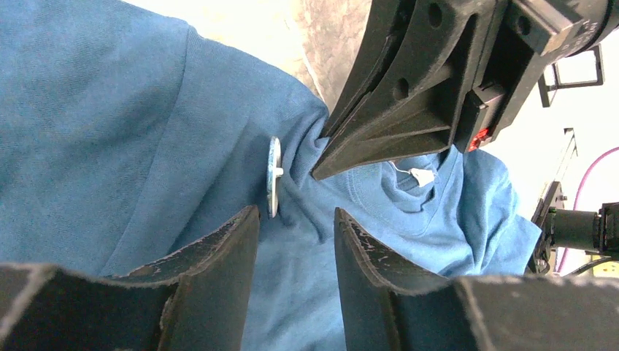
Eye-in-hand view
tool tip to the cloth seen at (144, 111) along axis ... 0.030 meters
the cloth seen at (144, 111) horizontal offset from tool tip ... Left: 0.067 meters
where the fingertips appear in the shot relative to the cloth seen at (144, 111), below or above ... Below
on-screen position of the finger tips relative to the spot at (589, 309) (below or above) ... Above
